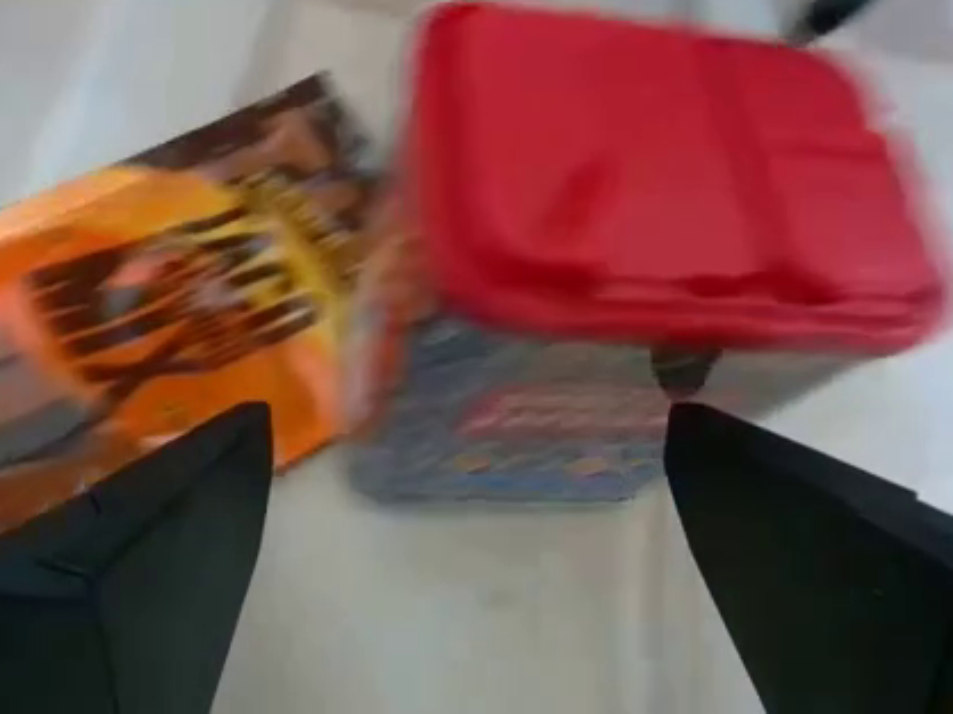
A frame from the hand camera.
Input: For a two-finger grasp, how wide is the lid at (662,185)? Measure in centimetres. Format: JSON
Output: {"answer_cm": 6.1}
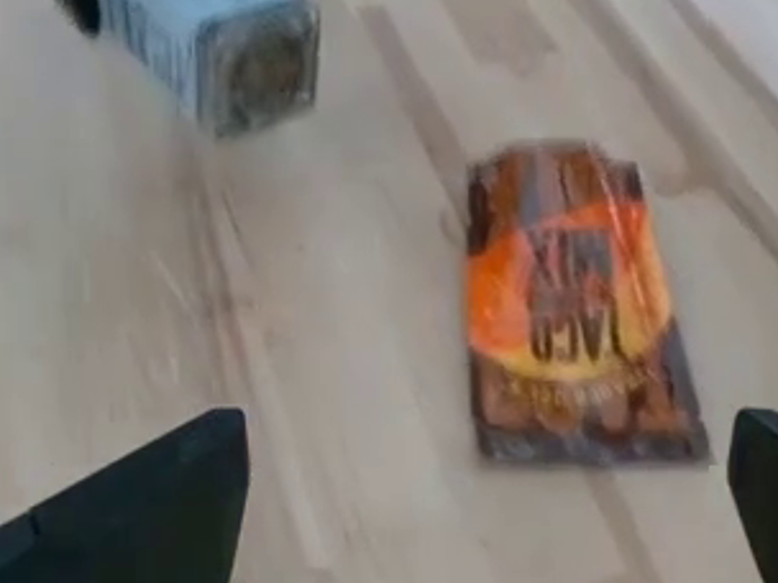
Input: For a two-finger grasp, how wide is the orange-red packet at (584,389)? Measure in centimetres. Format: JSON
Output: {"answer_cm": 7.6}
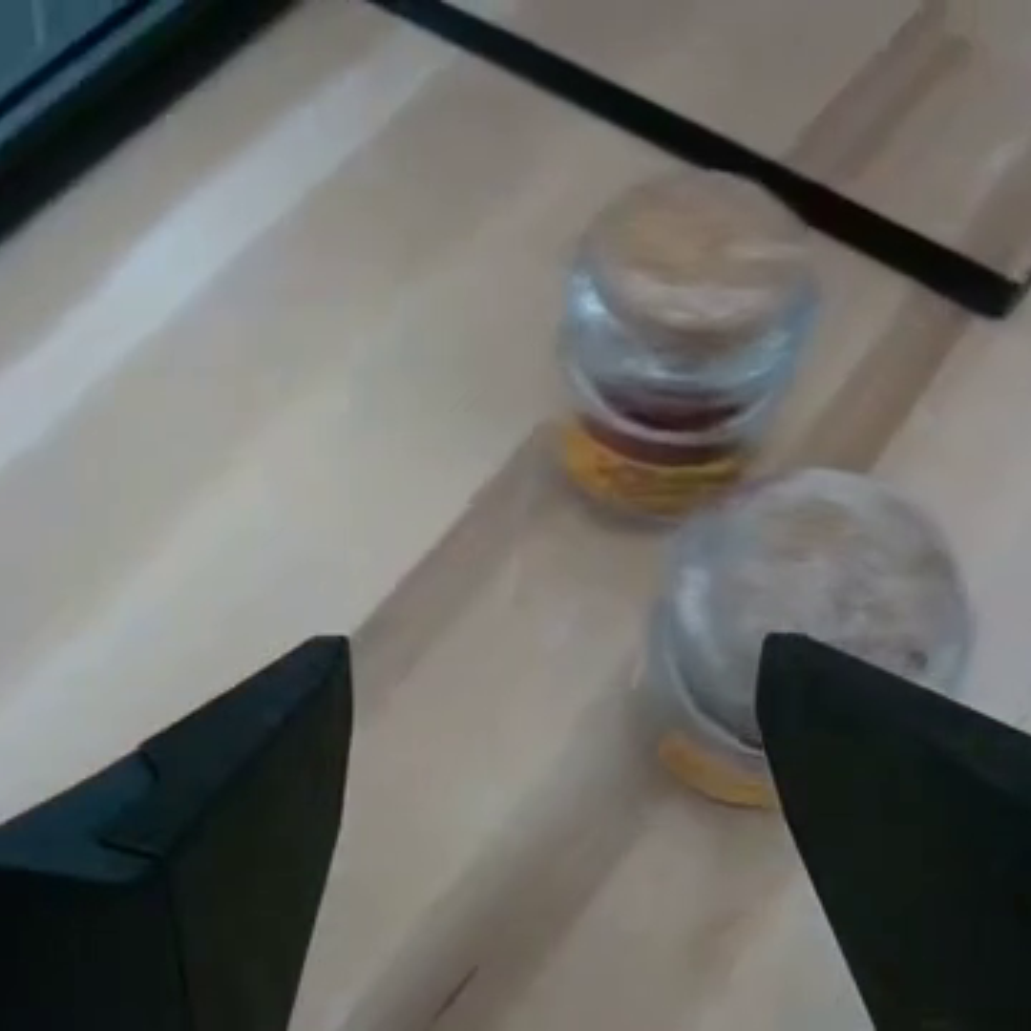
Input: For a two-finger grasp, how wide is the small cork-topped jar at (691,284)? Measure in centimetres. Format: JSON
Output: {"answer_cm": 3.8}
